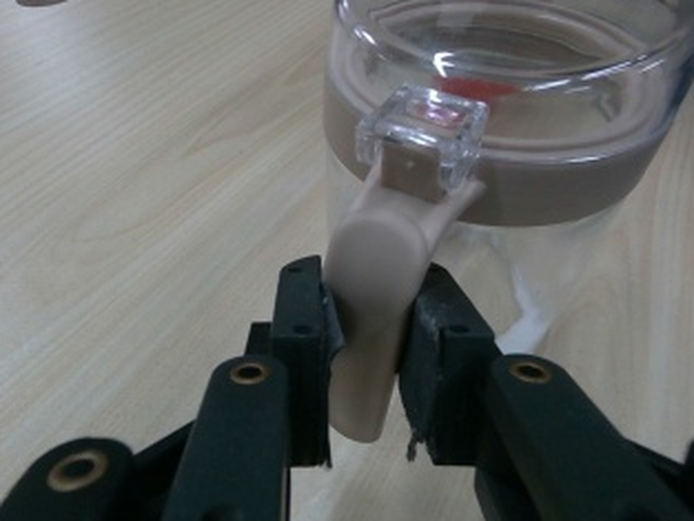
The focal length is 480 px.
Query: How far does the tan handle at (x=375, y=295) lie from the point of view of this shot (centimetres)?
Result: It's about 7.7 cm away.
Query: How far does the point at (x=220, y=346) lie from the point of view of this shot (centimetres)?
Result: It's about 17.3 cm away.
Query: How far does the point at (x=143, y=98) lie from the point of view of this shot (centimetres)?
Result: It's about 28.2 cm away.
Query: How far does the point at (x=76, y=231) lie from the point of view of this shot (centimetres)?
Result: It's about 20.8 cm away.
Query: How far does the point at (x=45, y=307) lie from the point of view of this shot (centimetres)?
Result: It's about 18.1 cm away.
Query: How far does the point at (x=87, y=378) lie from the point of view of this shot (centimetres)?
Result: It's about 16.2 cm away.
